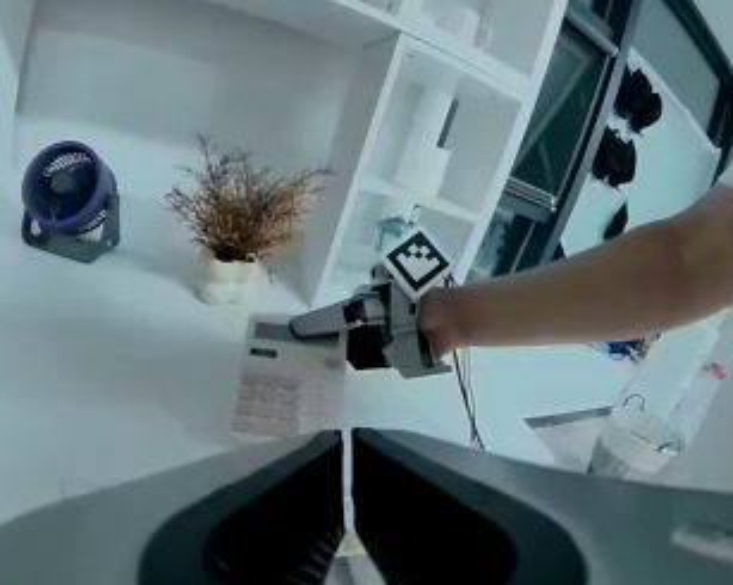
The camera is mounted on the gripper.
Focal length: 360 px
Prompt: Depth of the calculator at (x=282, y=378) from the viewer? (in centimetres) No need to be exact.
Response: 38

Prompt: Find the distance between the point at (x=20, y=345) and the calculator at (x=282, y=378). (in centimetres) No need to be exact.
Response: 32

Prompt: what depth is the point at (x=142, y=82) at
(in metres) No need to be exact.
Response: 0.59

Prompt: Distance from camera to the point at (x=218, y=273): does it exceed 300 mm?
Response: yes

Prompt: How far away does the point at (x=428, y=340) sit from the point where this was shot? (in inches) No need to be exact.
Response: 16

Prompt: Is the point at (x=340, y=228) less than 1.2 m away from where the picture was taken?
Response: yes

